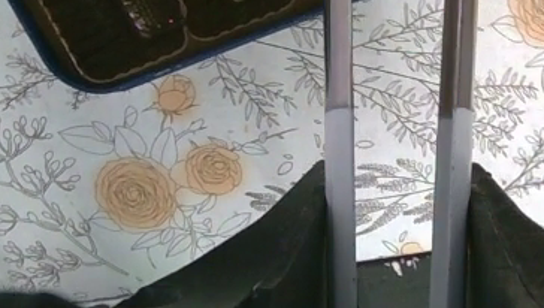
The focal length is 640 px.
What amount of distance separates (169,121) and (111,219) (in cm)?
6.2

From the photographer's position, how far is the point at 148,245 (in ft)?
1.124

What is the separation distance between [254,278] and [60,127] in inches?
10.09

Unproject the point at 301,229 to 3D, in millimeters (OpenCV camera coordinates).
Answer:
(5, 12, 106)

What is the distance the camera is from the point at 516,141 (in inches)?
11.06

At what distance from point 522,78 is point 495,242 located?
196 mm

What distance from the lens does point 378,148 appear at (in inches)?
11.66

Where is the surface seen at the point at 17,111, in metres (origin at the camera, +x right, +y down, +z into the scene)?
(-0.114, -0.021, 0.325)

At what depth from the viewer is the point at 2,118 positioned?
1.076 feet

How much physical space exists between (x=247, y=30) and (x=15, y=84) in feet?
0.449

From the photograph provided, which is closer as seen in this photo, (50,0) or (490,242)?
(490,242)

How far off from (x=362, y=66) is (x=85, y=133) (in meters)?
0.134

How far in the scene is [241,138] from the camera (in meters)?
0.308

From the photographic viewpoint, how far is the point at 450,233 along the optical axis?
0.370 ft

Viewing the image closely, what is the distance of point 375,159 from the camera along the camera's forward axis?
0.980ft

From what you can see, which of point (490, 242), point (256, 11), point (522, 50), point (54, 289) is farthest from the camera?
point (54, 289)

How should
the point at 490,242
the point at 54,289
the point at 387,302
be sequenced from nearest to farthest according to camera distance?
1. the point at 490,242
2. the point at 387,302
3. the point at 54,289

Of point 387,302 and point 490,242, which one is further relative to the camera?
point 387,302

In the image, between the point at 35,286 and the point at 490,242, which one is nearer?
the point at 490,242

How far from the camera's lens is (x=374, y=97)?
0.286 meters

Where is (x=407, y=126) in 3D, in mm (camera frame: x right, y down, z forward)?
(62, -12, 289)

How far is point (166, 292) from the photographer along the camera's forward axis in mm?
84

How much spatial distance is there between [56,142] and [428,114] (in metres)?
0.174
